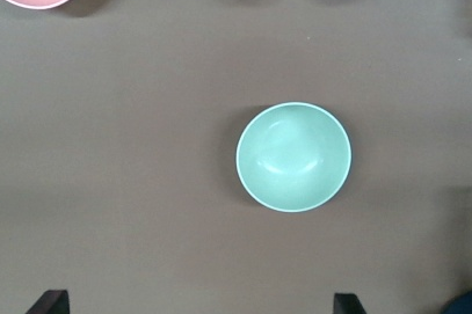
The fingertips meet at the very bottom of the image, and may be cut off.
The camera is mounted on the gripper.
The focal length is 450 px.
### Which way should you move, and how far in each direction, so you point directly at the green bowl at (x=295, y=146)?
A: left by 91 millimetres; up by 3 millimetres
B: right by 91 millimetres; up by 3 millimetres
B

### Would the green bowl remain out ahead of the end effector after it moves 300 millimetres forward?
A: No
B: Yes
B

